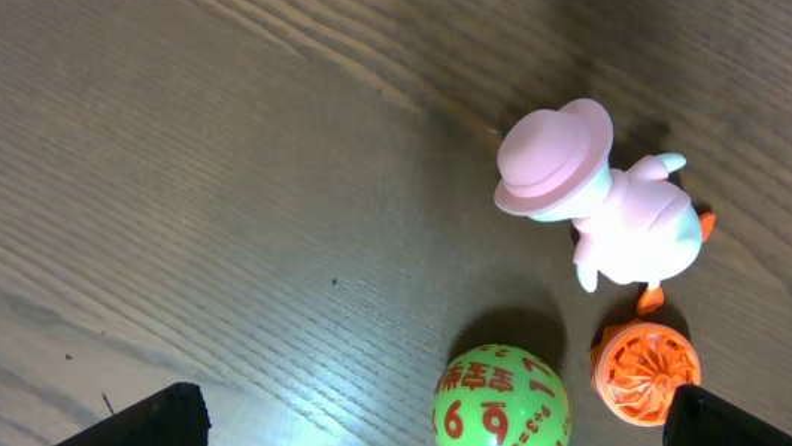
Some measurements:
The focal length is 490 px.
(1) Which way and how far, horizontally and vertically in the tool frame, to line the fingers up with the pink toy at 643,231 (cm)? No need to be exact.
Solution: The gripper should go 10 centimetres right and 2 centimetres down.
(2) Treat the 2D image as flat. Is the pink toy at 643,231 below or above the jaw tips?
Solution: The pink toy at 643,231 appears above the jaw tips in the 2D image.
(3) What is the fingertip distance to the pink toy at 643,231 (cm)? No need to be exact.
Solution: 17 centimetres, roughly.
